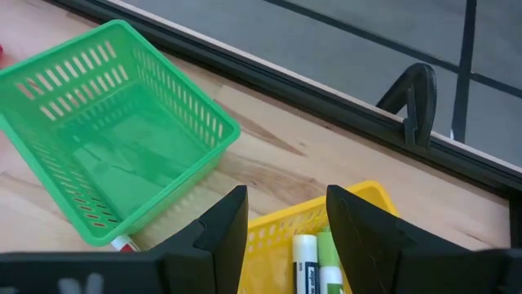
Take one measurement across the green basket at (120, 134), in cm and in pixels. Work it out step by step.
Actual size ≈ 11.5 cm
Opposite edges: (37, 176), (175, 68)
Size in the image = √((175 − 37)² + (176 − 68)²) = 175 px
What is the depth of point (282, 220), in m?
0.17
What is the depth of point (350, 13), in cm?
176.5
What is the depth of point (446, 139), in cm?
26.0
